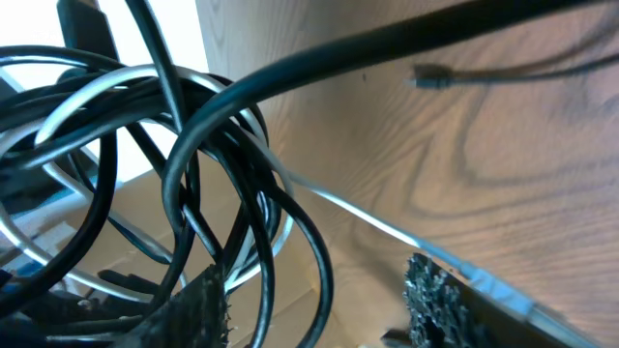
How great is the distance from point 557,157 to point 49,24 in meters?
0.74

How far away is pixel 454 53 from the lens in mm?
207

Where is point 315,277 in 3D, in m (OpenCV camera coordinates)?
(0.026, 0.305, 0.907)

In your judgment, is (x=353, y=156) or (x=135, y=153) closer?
(x=353, y=156)

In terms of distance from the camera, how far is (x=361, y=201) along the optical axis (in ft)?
1.41

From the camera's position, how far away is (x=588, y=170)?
0.17 metres

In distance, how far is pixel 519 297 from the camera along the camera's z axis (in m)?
0.27

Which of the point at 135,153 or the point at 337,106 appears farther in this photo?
the point at 135,153

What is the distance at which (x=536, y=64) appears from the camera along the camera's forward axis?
17.0 centimetres

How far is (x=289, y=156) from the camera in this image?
0.60 m

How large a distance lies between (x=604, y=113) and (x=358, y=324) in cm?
73.7

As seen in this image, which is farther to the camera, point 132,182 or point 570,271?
point 132,182

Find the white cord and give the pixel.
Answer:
[484,280]

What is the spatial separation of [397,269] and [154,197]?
870mm

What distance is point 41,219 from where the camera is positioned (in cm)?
93.0

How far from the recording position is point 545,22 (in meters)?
0.16

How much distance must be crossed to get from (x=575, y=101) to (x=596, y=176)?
0.149 ft

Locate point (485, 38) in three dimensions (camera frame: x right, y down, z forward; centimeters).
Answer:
(10.6, -8.0, 18.6)
